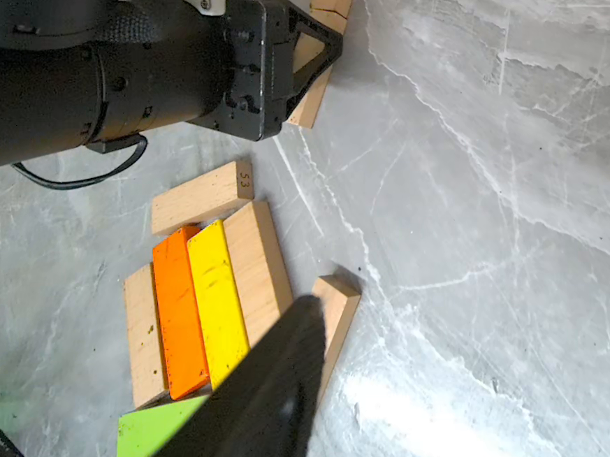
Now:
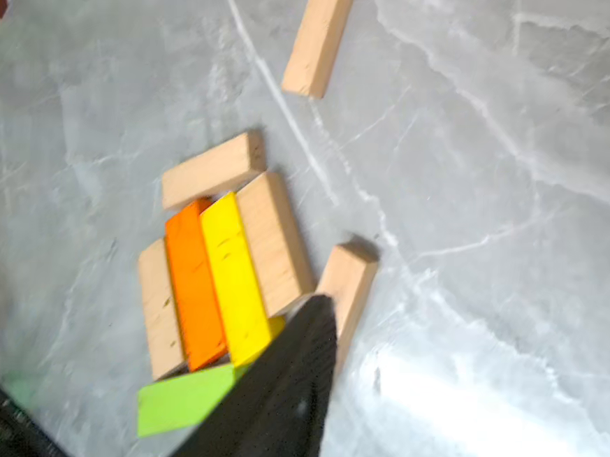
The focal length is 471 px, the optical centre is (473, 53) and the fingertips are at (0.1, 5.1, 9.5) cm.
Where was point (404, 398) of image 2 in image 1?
[382, 435]
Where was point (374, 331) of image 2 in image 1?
[355, 364]
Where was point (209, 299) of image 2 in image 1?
[193, 327]
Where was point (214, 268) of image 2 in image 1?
[199, 296]
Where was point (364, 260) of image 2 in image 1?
[347, 293]
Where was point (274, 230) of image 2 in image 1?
[260, 260]
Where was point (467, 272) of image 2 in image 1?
[447, 309]
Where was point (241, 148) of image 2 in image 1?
[230, 176]
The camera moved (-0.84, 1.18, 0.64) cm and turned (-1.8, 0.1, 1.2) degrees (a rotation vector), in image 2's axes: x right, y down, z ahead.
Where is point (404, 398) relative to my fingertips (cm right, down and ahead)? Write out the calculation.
Same point in image 1: (382, 435)
Lens distortion: small, but non-square pixels can throw off triangulation
Depth ≈ 24.6 cm
Right of the camera ≈ -3.6 cm
Down from the camera ≈ 16.8 cm
Offset = (right, down, depth) - fingertips = (-3.6, 16.8, 24.6) - (0.1, 5.1, 9.5) = (-3.7, 11.7, 15.1) cm
Would closing now pinch that exact spot? no
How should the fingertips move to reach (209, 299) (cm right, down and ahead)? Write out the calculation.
Same point in image 1: (193, 327)
Lens distortion: small
Corrected for the turn = (193, 327) rotated by (1.8, -0.1, -1.2) degrees = (202, 313)
Parallax in y = 313 - 299 = 14 px
Pixels from centre = 313 - 53 = 260 px
Depth = (focal length * move down - pixels from centre * move ahead) / parallax = (471 * 1.18 - 260 * 0.64) / 14 = (555.78 - 166.4) / 14 = 389.38 / 14 = 27.8 cm
Right of the camera ≈ -15.6 cm
Down from the camera ≈ 13.6 cm
Offset = (right, down, depth) - fingertips = (-15.6, 13.6, 27.8) - (0.1, 5.1, 9.5) = (-15.7, 8.5, 18.3) cm
Would closing now pinch that exact spot? no
